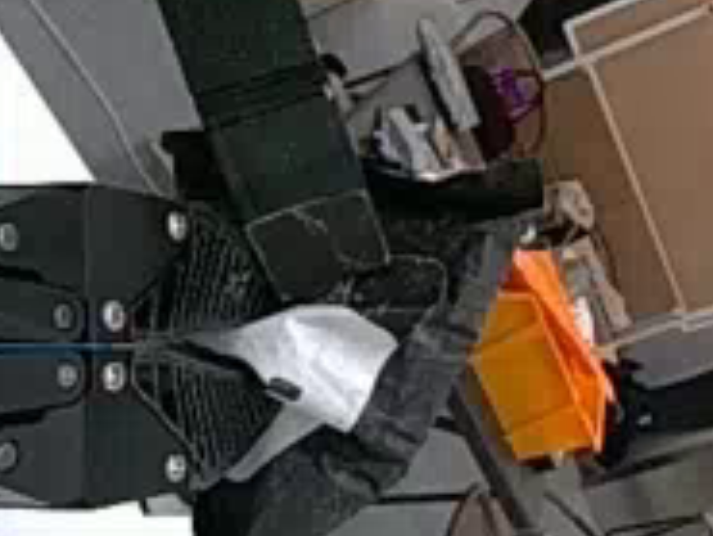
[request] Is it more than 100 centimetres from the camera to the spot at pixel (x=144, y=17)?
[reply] yes
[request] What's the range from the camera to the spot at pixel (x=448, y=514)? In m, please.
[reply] 2.910 metres
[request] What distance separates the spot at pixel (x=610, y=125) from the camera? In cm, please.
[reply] 338.8 centimetres
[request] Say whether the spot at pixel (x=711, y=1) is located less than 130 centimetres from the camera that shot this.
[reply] no
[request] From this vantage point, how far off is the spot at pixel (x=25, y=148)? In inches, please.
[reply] 26.4 inches
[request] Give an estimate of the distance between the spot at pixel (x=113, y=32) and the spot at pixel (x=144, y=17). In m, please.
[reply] 0.187 metres
